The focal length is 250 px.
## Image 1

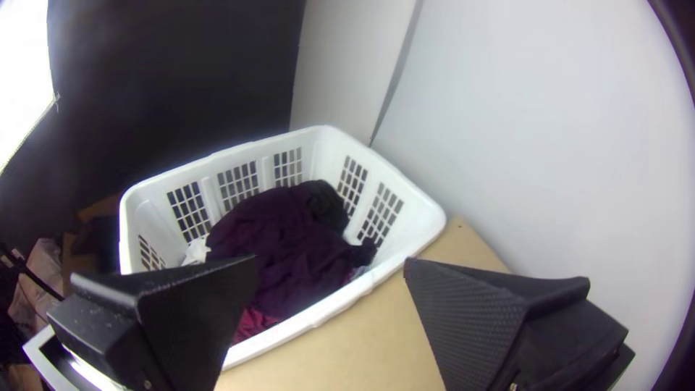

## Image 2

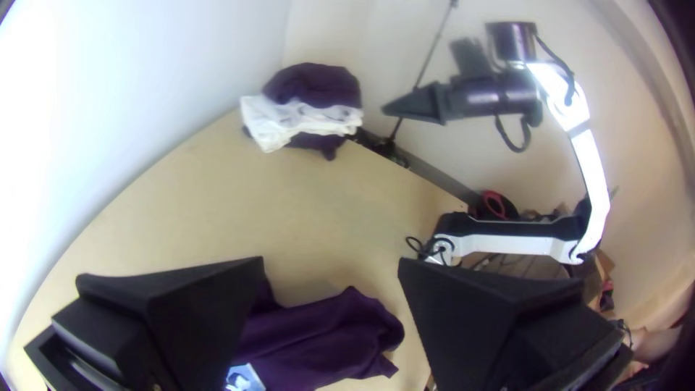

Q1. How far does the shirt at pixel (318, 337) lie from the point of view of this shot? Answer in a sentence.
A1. The distance between the lens and the shirt at pixel (318, 337) is 32.1 cm.

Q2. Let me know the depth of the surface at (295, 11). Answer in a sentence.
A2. The estimated depth of the surface at (295, 11) from the camera is 79.4 cm.

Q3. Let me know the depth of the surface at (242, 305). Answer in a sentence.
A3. The z-distance from the camera to the surface at (242, 305) is 8.6 cm.

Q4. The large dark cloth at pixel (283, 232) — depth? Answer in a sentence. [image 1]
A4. The depth of the large dark cloth at pixel (283, 232) is 59.0 cm.

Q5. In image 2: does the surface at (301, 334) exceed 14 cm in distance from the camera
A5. yes

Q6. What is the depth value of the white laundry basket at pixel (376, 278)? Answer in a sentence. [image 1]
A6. In camera coordinates, the white laundry basket at pixel (376, 278) has a depth of 34.3 cm.

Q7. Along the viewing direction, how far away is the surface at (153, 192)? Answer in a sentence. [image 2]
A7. As far as I can tell, the surface at (153, 192) is 46.2 cm from the camera.

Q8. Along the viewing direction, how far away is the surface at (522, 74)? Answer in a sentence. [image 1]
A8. Looking through the camera, the surface at (522, 74) is about 35.9 cm away.

